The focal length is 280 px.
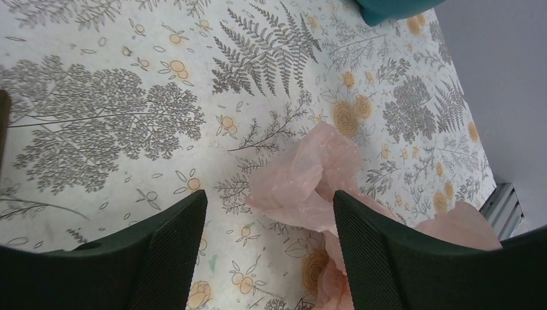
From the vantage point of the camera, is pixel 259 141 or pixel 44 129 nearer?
pixel 44 129

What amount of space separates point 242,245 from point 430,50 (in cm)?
48.4

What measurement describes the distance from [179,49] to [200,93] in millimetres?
39

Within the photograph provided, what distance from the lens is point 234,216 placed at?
0.744ft

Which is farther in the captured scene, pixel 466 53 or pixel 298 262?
pixel 466 53

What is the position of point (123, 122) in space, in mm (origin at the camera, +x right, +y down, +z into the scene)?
(-106, -25, 193)

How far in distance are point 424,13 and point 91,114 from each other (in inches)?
22.29

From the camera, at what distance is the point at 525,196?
590 mm

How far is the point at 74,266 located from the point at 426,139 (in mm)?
465

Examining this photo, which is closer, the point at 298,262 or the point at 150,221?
the point at 150,221

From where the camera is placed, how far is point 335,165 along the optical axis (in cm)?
23.9

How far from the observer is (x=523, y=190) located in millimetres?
590

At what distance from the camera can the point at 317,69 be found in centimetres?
31.6

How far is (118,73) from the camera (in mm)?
197

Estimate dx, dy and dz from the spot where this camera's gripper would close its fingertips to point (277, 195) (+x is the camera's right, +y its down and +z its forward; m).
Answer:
(0.004, 0.007, 0.039)

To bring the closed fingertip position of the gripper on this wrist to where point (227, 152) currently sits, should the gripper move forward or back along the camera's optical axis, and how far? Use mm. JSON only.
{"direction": "forward", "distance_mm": 85}

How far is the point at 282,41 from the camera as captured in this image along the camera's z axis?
293 mm

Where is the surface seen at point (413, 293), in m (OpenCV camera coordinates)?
(0.034, 0.033, 0.068)

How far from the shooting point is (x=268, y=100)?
26.8cm

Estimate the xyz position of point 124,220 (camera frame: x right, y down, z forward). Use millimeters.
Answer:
(-100, 41, 182)

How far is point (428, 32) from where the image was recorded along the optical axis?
0.502m

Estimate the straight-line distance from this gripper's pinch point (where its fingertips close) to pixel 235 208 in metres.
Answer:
0.088

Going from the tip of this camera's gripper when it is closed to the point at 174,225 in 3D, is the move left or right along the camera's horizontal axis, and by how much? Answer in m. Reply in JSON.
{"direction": "left", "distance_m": 0.035}

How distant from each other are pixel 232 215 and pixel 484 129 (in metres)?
0.619

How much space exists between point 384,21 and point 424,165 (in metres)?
0.227

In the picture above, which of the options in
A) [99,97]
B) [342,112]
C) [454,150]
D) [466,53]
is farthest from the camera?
[466,53]

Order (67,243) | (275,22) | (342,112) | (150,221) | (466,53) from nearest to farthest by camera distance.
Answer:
(150,221), (67,243), (275,22), (342,112), (466,53)
